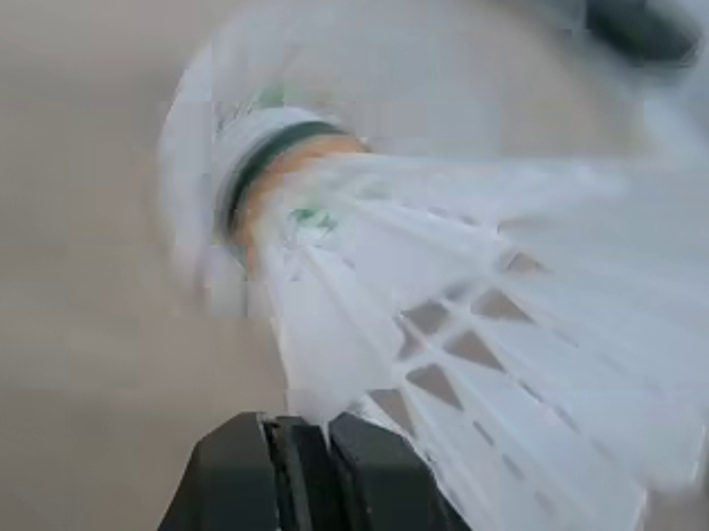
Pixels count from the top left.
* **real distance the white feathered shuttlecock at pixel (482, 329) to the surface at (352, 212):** 25 mm.
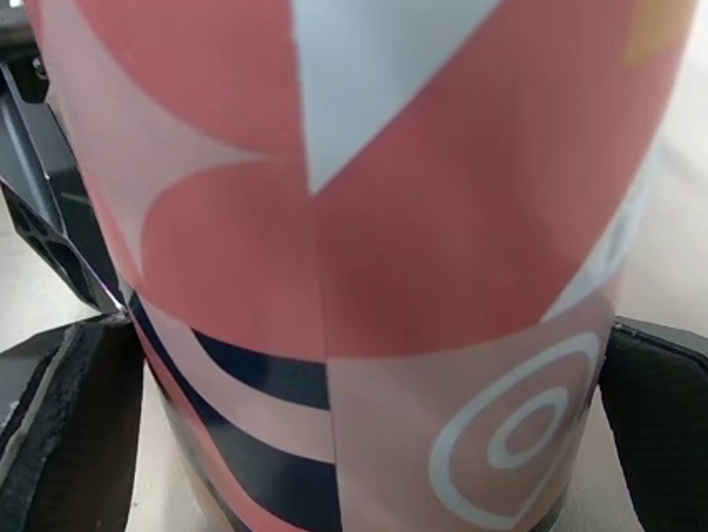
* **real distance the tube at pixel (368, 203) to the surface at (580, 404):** 46 mm.
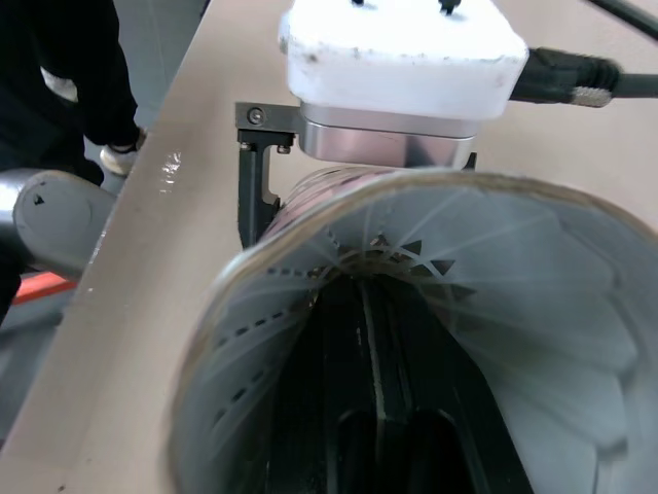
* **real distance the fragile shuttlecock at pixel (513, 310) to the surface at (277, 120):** 90 mm.
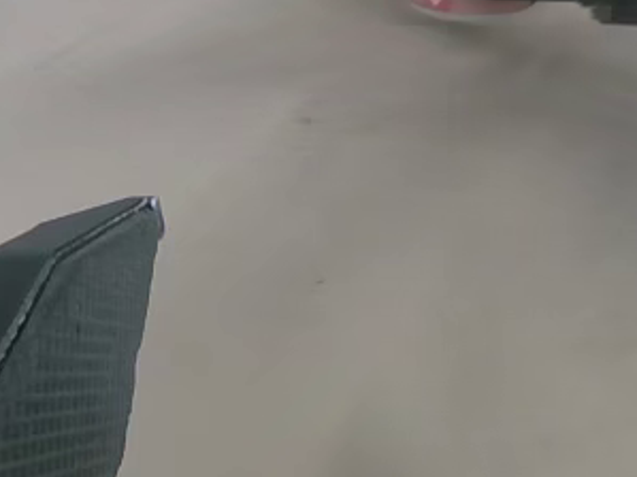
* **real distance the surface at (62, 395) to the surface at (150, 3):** 413 mm.
